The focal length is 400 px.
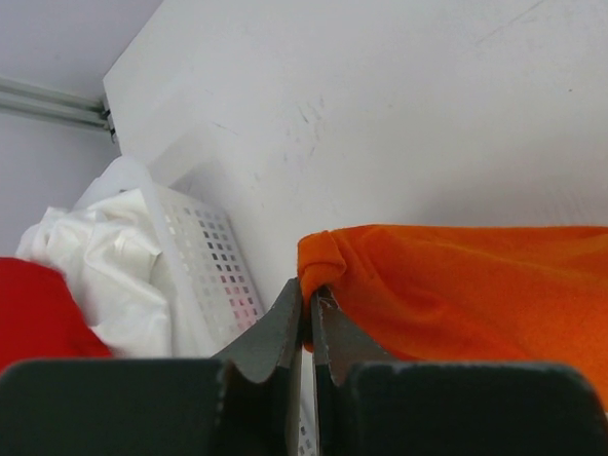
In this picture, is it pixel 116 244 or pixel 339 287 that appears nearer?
pixel 339 287

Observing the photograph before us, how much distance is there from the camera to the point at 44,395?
0.03 meters

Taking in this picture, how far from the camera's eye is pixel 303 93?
34.2cm

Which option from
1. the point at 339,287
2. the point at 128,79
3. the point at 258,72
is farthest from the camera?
the point at 128,79

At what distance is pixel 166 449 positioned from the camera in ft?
0.10

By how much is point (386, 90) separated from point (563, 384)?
290 mm

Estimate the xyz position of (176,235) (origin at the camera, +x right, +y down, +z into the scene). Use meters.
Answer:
(-0.096, 0.006, 0.305)

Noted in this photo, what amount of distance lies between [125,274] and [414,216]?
0.21 metres

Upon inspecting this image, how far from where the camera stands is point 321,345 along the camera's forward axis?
0.09 m

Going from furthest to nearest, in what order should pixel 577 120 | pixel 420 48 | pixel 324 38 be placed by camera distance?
1. pixel 324 38
2. pixel 420 48
3. pixel 577 120

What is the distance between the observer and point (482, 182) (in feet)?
0.84

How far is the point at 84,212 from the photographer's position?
0.33 meters

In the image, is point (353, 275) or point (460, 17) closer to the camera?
point (353, 275)

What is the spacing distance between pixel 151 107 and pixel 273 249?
0.805ft

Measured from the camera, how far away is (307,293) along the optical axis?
0.417 ft

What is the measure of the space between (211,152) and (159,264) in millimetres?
142

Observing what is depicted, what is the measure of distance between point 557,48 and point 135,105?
0.44 metres

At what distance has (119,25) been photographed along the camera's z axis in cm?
47.0

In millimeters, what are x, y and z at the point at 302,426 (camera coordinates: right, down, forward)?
(0, 45, 89)

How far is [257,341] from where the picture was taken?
87mm

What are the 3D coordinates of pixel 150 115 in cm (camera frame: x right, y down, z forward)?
(-17.9, -13.1, 47.6)

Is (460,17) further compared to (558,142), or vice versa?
(460,17)

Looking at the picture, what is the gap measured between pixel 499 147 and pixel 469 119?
2.7 cm
